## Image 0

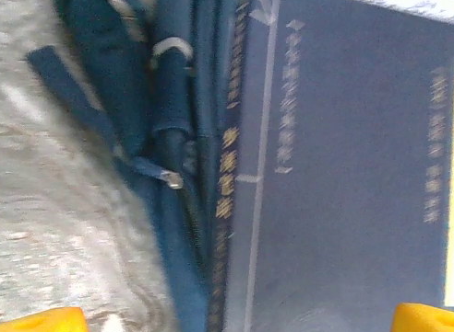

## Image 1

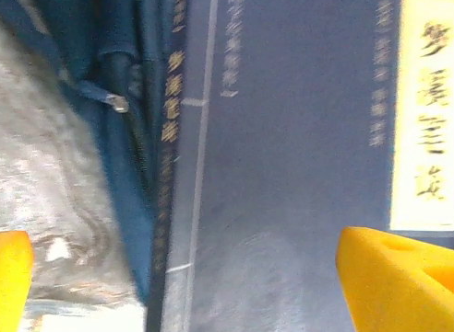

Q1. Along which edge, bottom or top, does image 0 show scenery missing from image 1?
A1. top

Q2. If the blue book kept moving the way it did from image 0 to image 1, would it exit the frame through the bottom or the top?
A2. the top

